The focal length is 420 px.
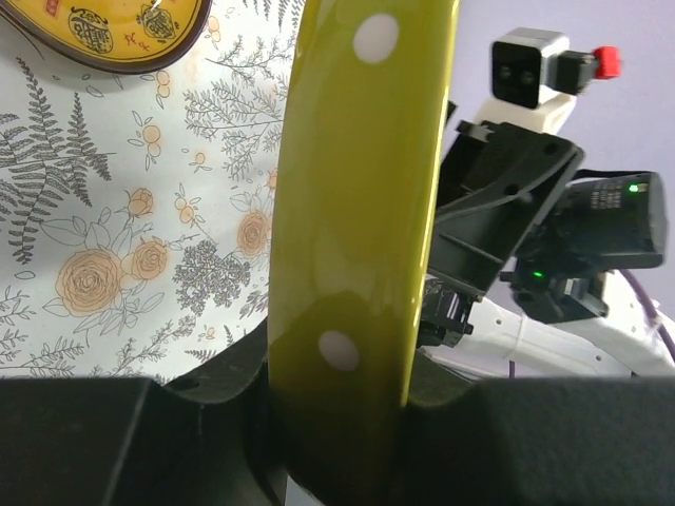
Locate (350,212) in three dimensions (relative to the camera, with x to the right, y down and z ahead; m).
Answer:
(0.003, -0.007, 0.067)

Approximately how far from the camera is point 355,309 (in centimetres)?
6.9

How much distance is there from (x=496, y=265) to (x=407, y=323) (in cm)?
19.5

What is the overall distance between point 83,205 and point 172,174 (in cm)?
6.4

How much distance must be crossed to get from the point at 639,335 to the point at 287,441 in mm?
425

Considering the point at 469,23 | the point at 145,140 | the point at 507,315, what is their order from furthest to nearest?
the point at 469,23
the point at 507,315
the point at 145,140

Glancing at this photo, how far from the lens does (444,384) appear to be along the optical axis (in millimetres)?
74

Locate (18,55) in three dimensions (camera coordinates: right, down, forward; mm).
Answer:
(-147, -95, 193)

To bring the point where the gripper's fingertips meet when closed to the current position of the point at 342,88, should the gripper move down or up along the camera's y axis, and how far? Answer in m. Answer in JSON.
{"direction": "up", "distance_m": 0.045}

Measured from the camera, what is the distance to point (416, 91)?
6.2 cm

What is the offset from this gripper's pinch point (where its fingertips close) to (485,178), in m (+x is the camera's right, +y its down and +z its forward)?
(0.101, -0.068, 0.114)

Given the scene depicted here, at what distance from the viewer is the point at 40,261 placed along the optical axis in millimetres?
218

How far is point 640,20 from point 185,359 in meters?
0.755

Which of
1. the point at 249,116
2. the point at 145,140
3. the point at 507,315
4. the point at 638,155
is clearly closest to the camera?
the point at 145,140

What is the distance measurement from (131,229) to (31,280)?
0.207 ft

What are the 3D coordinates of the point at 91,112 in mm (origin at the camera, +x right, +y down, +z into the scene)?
(-132, -80, 227)

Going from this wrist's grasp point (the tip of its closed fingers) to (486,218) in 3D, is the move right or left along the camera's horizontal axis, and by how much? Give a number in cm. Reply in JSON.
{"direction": "right", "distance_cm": 9.2}

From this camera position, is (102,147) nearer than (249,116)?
Yes

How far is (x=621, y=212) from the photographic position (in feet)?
0.890

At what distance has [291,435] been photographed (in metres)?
0.079

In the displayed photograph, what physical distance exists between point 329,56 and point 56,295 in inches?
9.01

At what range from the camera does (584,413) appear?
0.106ft

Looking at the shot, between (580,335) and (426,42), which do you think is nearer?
(426,42)

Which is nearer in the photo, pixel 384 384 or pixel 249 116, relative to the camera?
pixel 384 384

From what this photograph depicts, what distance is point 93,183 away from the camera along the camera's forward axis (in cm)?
23.5

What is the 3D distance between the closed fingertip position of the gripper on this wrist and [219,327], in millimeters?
224

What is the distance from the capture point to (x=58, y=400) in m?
0.033
